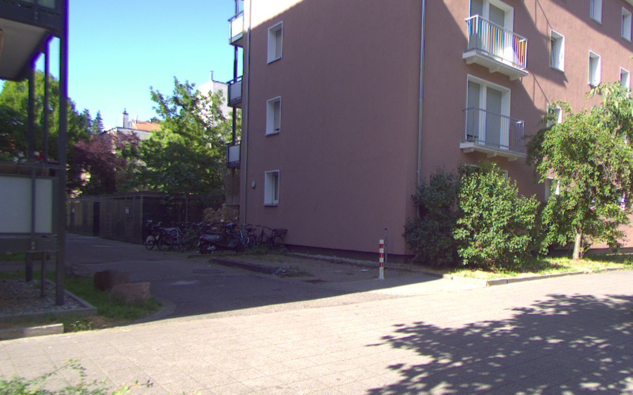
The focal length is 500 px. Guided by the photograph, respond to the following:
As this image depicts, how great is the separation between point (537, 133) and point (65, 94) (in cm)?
1405

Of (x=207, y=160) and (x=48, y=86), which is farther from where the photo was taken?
(x=207, y=160)

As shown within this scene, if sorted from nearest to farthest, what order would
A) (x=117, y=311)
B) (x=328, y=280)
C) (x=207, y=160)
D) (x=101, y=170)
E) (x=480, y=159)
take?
(x=117, y=311) → (x=328, y=280) → (x=480, y=159) → (x=207, y=160) → (x=101, y=170)

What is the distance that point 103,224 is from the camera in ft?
96.2

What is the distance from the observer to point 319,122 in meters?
17.8

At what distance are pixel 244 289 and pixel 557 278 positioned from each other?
784 centimetres

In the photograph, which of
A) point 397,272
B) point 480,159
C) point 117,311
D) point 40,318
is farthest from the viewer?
point 480,159

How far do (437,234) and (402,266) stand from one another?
1.39m

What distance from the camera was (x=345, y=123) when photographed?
54.4 feet

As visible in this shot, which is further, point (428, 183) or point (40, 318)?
point (428, 183)

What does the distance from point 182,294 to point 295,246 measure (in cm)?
979

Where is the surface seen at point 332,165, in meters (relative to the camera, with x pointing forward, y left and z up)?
(17.05, -0.55, 1.02)

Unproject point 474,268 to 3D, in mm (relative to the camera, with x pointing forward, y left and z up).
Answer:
(12848, -4222, -1804)

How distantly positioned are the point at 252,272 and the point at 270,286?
265 centimetres

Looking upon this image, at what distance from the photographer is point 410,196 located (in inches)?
557

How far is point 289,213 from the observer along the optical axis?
62.8 feet

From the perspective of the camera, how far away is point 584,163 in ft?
48.2

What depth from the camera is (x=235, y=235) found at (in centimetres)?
1843

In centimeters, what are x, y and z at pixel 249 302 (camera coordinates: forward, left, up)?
(835, 110, -168)

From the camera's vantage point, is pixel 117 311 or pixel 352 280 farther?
pixel 352 280

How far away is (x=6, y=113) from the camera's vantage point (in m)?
43.9

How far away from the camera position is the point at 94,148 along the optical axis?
1713 inches

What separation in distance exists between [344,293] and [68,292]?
458cm
